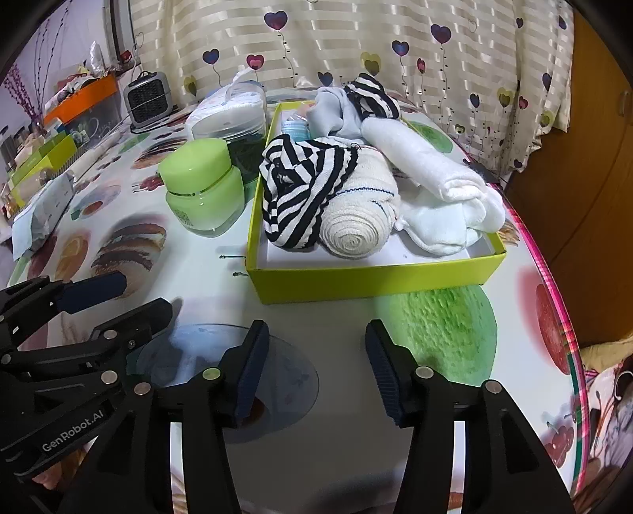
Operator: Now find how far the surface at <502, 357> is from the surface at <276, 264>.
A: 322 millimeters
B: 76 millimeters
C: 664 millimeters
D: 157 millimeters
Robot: D: 157 millimeters
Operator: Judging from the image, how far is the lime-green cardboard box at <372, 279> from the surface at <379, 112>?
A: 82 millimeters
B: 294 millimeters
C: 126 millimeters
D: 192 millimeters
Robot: C: 126 millimeters
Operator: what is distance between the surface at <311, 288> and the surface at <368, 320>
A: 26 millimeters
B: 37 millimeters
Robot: B: 37 millimeters
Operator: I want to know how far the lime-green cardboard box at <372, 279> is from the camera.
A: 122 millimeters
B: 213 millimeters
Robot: A: 122 millimeters
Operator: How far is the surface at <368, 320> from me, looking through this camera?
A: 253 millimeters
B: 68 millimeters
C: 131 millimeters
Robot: C: 131 millimeters
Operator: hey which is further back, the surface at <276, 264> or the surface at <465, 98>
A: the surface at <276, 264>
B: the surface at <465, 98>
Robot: B: the surface at <465, 98>
